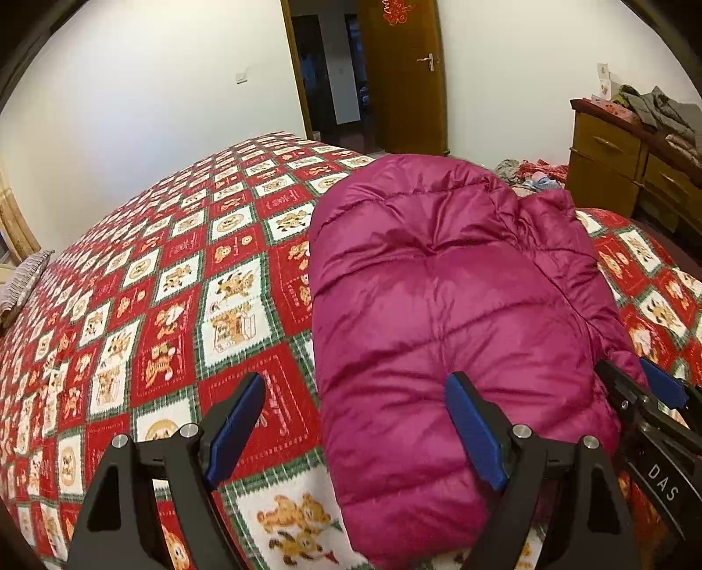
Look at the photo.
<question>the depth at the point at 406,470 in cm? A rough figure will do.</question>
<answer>9 cm</answer>
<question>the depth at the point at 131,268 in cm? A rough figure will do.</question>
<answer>38 cm</answer>
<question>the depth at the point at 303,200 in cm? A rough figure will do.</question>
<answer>42 cm</answer>
